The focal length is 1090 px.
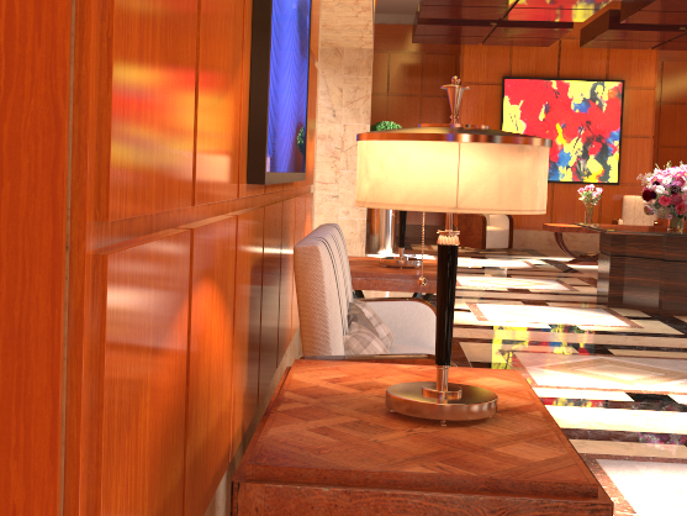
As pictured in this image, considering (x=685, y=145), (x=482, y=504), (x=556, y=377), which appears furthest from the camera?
(x=685, y=145)

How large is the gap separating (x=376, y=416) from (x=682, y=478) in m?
2.33

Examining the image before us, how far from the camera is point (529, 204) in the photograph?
2460mm

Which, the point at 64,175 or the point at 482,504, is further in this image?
the point at 482,504

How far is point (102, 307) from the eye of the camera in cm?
166

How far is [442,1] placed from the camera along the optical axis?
13.2m

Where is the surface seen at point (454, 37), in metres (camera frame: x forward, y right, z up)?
(16.65, 1.68, 3.35)

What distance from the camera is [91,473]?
5.52 feet

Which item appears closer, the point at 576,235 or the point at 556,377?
the point at 556,377

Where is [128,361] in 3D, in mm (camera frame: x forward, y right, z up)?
(1834, -362, -174)

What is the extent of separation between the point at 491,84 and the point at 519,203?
16.3 metres

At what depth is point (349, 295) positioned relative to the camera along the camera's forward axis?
4.68 metres

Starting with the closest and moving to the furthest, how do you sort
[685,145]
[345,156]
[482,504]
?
[482,504] < [345,156] < [685,145]

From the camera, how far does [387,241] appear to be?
634 inches

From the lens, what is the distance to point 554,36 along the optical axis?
1615 cm

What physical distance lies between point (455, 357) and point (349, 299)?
8.81ft

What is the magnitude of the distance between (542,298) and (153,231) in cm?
922

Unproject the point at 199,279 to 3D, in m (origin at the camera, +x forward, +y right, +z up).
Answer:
(2.55, -0.34, -0.05)

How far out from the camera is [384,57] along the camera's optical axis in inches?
809

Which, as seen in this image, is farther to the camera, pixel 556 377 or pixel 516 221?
pixel 516 221

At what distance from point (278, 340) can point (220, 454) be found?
1.84 m

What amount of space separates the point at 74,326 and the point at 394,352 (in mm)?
3243

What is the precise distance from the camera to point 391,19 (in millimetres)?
20542
